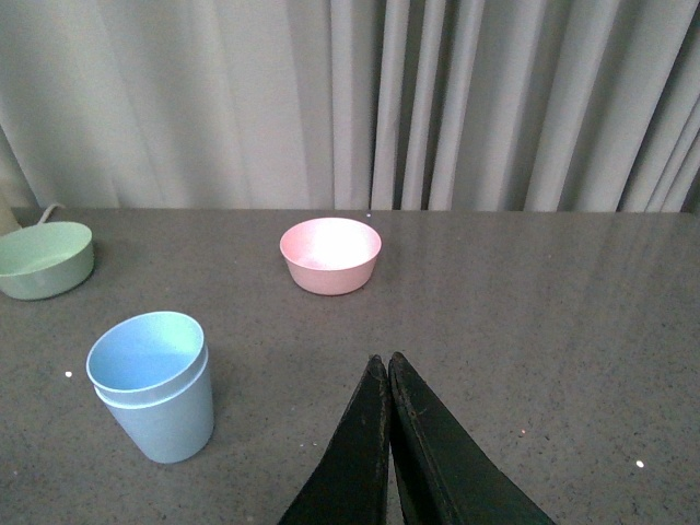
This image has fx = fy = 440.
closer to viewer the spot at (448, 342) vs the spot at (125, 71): The spot at (448, 342).
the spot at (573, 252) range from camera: 599 mm.
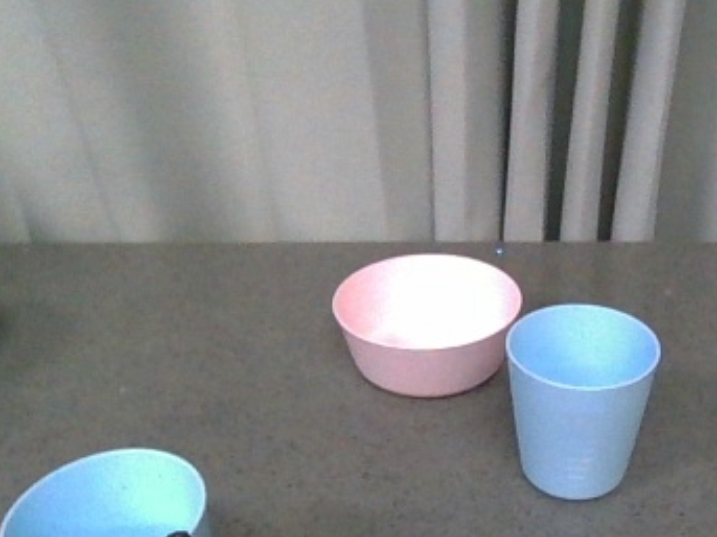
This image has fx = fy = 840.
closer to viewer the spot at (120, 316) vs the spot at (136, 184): The spot at (120, 316).
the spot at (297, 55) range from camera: 665 mm.
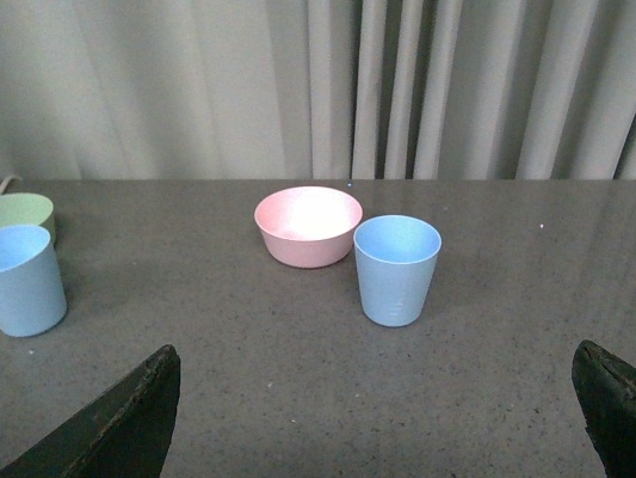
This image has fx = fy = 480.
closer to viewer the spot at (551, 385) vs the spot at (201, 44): The spot at (551, 385).
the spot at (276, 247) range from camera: 518 mm.
